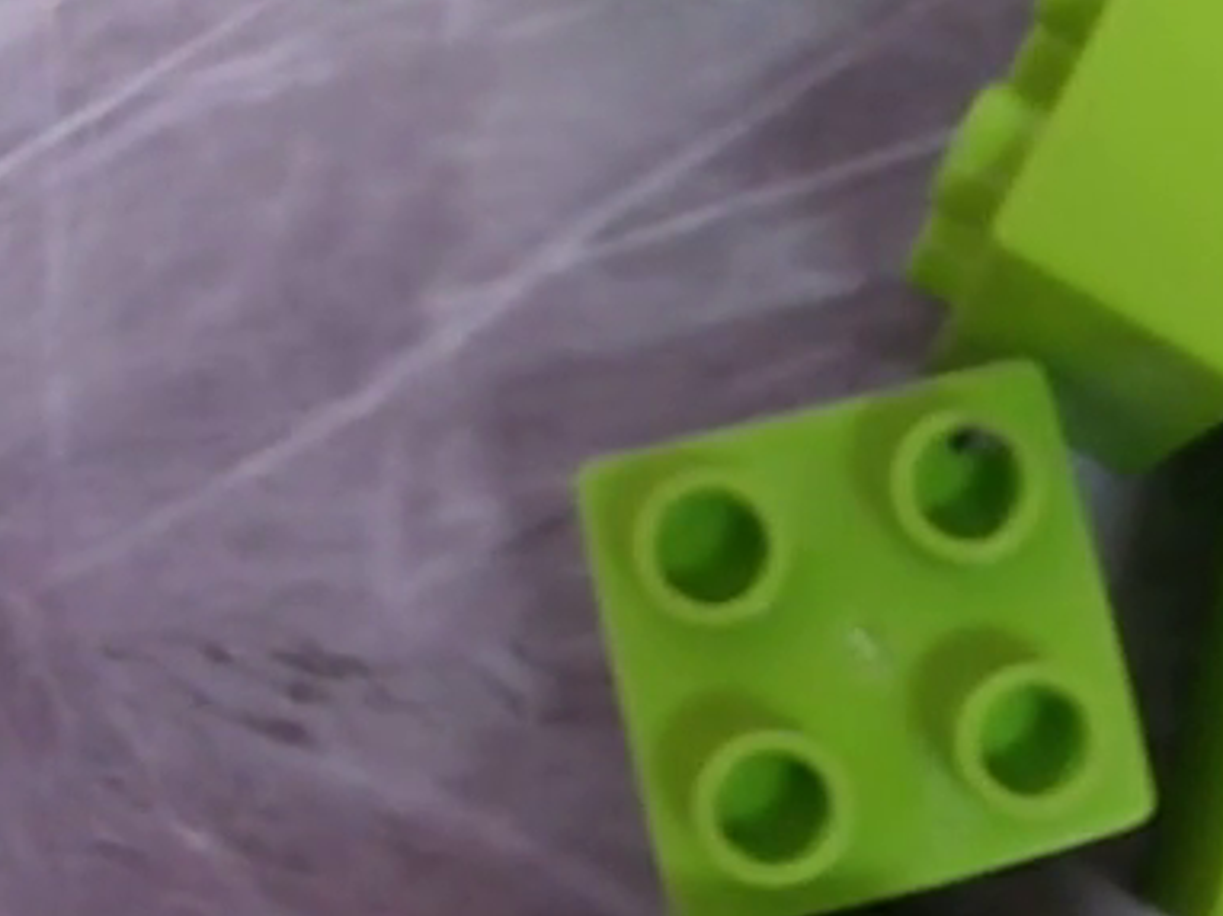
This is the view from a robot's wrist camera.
Hit the green brick located at [853, 603] sideways toward the nearest side edge of the frame. Which way is that, left or right? Return JSON. Answer: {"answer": "right"}
If the light green lego located at [1138, 196] is struck on the side facing away from the green brick located at [853, 603], which way does it get knocked from the camera's view, left or right? Return JSON. Answer: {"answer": "left"}
Sweeping your gaze up the frame from its lower edge, which would you notice first, the green brick located at [853, 603] or the light green lego located at [1138, 196]? Return JSON. Answer: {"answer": "the green brick"}
